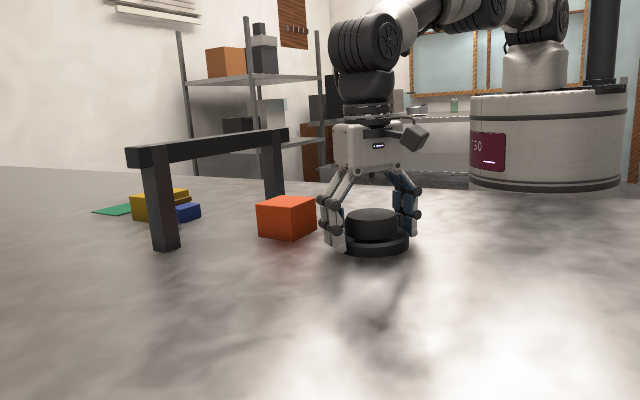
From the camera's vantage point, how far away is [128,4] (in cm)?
368.4

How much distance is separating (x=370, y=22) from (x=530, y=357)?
39.0cm

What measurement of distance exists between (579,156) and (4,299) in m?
1.036

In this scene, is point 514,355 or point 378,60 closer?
point 514,355

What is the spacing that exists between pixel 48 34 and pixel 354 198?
3322mm

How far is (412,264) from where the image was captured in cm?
52.8

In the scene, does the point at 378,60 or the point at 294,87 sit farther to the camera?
the point at 294,87

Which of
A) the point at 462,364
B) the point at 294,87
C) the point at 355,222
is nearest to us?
the point at 462,364

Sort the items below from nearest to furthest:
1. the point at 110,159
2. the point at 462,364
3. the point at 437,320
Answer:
the point at 462,364 → the point at 437,320 → the point at 110,159

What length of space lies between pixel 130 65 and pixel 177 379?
13.043 ft

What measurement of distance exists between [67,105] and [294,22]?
10.926ft

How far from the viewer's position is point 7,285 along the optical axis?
544 mm

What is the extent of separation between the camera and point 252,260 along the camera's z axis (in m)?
0.577

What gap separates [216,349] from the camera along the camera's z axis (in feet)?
1.208

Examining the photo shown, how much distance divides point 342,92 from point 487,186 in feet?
2.012

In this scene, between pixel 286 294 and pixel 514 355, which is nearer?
pixel 514 355

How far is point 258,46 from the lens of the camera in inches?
170.48

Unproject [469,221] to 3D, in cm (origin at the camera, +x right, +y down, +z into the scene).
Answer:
(24.4, 3.5, 69.1)

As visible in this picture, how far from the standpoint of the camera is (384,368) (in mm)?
327

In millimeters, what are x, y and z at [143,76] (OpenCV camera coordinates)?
(-1605, -1123, 3852)

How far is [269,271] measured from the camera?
0.535m

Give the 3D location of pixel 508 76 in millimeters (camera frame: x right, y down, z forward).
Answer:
(451, -295, 1013)

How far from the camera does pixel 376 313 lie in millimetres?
412
